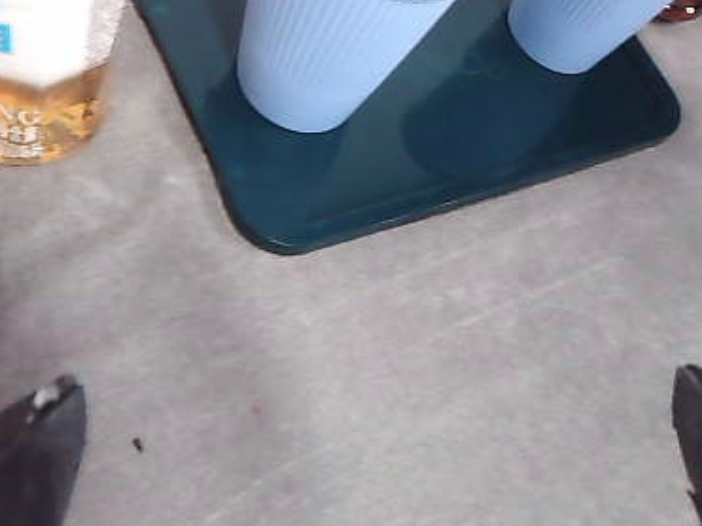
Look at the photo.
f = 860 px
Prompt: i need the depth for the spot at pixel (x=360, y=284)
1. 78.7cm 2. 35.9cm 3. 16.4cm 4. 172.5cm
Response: 2

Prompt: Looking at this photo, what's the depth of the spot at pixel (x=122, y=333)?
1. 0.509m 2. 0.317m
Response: 2

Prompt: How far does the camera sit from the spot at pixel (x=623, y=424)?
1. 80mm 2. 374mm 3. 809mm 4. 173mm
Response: 2

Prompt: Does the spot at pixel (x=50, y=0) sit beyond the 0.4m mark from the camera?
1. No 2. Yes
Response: 1

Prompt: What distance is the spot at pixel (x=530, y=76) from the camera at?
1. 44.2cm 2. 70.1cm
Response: 1

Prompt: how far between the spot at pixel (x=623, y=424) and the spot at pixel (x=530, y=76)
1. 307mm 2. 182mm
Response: 2

